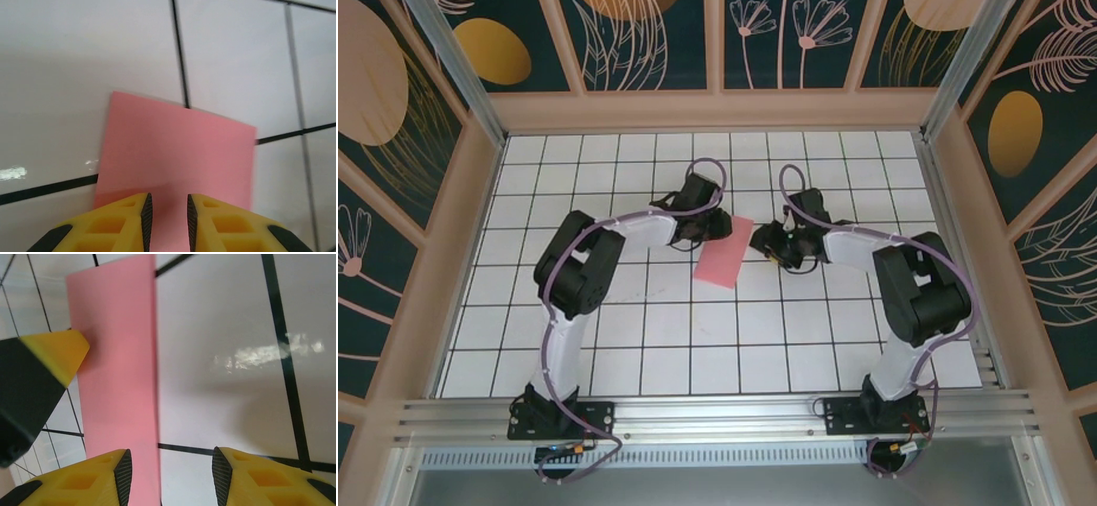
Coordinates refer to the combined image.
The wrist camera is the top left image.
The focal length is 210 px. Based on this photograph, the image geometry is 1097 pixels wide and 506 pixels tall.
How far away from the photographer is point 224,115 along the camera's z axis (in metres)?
0.125

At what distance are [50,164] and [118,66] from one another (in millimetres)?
53

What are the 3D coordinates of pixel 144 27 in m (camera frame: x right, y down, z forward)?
(-0.011, -0.050, 0.105)

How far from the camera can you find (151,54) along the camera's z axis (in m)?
0.106

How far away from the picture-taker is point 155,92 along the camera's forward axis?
0.106 meters

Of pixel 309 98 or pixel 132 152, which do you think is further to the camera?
pixel 309 98

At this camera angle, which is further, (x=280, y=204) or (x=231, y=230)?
(x=280, y=204)

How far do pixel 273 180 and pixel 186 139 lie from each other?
7.4 cm

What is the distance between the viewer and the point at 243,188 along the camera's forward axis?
0.129m

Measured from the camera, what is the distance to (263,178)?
0.449 ft

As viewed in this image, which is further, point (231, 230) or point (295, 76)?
point (295, 76)

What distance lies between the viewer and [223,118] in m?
0.125

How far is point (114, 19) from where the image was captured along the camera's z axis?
98mm

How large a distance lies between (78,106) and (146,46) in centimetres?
4.5

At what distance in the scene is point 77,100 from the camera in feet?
0.295

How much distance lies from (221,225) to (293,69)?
13.8cm

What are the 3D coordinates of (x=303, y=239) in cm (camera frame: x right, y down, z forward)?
(10.1, 8.3, 15.2)

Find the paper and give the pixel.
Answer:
(178,147)
